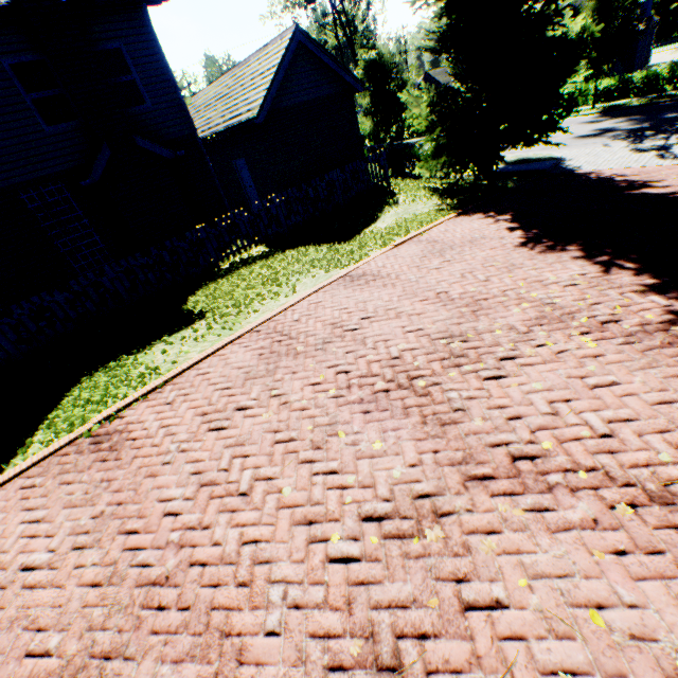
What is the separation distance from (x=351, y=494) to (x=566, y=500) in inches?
72.7

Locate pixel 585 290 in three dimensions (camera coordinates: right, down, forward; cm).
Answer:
(382, -75, 526)

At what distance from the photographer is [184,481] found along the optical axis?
13.1 feet

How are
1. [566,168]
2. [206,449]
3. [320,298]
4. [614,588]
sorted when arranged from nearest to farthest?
[614,588]
[206,449]
[320,298]
[566,168]

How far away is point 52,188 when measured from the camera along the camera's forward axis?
385 inches

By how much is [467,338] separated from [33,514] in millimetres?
6063

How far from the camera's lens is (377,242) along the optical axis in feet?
32.1

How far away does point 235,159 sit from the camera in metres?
15.5

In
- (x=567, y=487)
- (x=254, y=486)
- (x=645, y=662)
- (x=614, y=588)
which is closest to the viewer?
(x=645, y=662)

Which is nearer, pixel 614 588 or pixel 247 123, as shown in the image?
pixel 614 588

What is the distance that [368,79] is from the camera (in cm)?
2038

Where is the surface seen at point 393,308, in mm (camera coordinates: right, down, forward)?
(995, -550, 6180)

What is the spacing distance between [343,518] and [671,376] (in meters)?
3.71

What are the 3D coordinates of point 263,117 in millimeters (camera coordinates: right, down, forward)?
(-2789, -8173, 12484)

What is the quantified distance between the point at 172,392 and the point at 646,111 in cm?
2690

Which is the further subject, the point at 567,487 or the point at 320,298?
the point at 320,298

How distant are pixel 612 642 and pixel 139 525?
4.13 metres

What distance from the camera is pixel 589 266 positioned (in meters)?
5.91

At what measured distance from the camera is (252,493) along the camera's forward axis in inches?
143

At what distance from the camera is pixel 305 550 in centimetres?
300

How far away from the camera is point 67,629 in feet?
9.65

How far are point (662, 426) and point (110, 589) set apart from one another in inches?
210

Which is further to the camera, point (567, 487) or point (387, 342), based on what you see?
point (387, 342)
